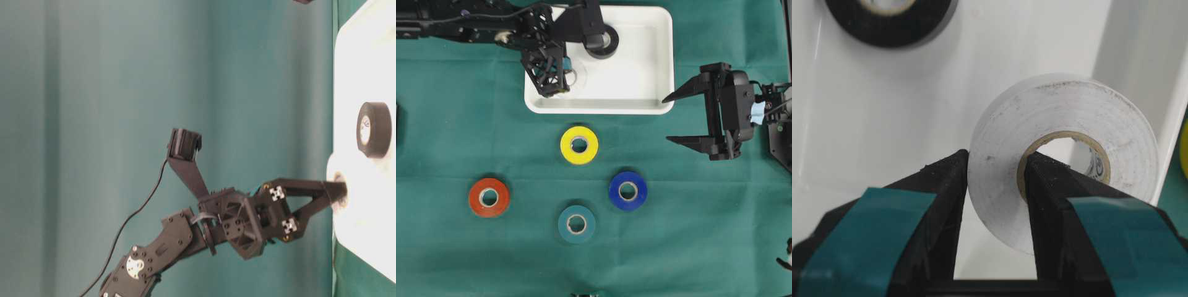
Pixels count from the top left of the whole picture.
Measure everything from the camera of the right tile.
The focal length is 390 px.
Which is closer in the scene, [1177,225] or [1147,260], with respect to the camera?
[1147,260]

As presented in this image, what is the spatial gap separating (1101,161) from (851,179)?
141 millimetres

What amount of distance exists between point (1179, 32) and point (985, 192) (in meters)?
0.118

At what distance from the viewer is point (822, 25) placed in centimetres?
20.8

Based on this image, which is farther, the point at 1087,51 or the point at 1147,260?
the point at 1087,51

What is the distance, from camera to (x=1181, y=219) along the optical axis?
222mm

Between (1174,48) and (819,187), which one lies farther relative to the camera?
(819,187)

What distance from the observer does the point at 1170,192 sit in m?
0.220

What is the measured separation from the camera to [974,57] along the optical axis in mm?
212

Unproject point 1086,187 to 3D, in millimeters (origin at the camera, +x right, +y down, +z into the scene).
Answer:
(27, 11, 101)

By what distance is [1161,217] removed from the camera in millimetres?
80

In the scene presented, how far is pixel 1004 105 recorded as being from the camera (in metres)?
0.146

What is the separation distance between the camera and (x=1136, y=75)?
0.669 feet

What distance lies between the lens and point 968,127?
218 mm

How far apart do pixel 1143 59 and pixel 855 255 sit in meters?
0.180

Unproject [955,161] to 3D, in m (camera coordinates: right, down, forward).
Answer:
(-0.009, 0.005, 0.134)

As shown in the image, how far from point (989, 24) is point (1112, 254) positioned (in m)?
0.164

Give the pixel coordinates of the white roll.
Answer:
[1057, 155]
